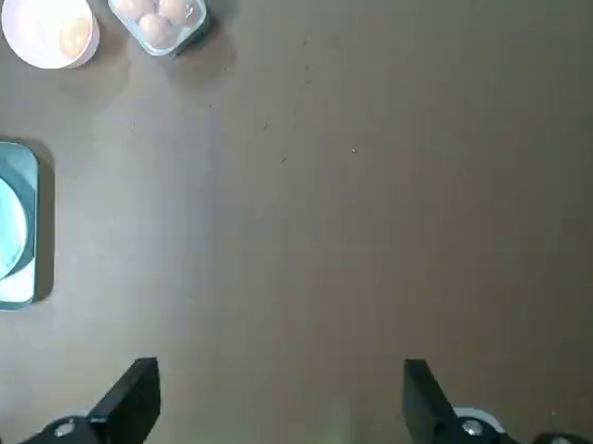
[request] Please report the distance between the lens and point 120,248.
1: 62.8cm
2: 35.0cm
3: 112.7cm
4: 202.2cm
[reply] 1
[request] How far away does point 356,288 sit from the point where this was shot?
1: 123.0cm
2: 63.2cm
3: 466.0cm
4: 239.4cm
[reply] 2
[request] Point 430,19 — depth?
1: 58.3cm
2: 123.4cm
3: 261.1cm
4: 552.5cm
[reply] 1
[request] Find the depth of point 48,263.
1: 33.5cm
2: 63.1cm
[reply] 2
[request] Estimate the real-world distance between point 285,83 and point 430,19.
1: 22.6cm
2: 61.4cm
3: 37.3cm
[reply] 1
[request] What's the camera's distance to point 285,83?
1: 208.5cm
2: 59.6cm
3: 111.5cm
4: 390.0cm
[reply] 2
